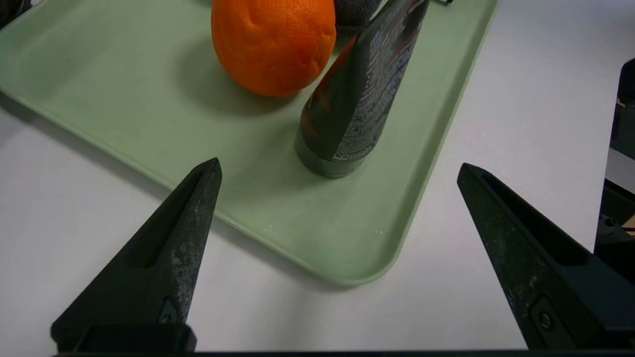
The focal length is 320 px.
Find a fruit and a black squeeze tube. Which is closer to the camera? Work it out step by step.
Fruit: pixel (272, 33), depth: about 16.5 cm
Black squeeze tube: pixel (347, 107), depth: about 13.1 cm
Depths: 13.1 < 16.5
Closer: black squeeze tube
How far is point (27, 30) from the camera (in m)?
0.20
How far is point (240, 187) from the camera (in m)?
0.20
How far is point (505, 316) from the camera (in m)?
0.20
